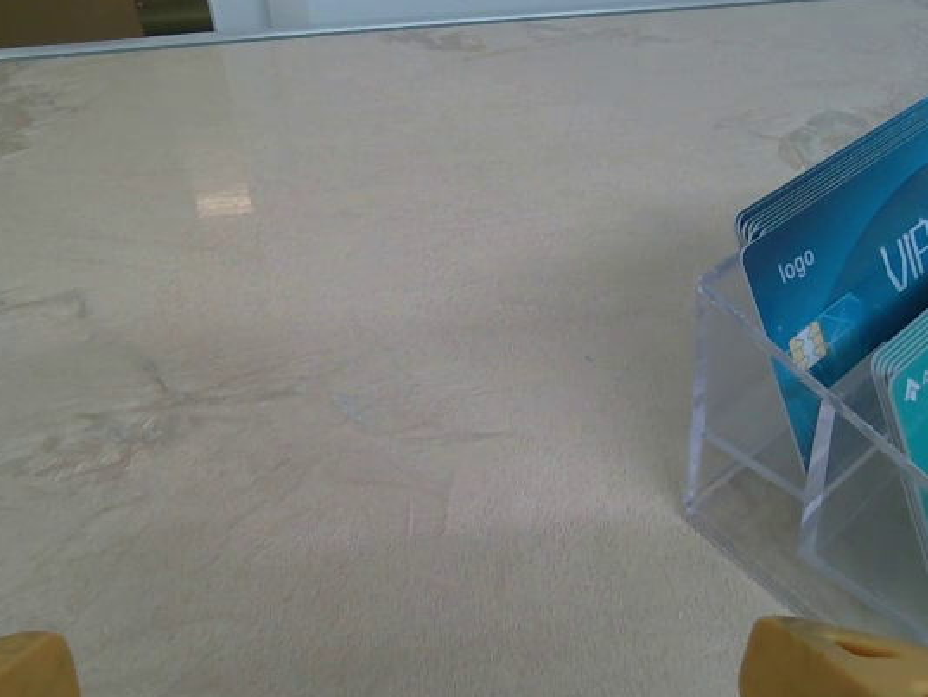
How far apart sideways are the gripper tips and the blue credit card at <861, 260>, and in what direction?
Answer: right 4.1in
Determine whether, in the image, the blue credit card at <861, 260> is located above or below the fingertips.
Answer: above
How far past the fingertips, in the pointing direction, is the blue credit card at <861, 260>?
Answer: 3.2in
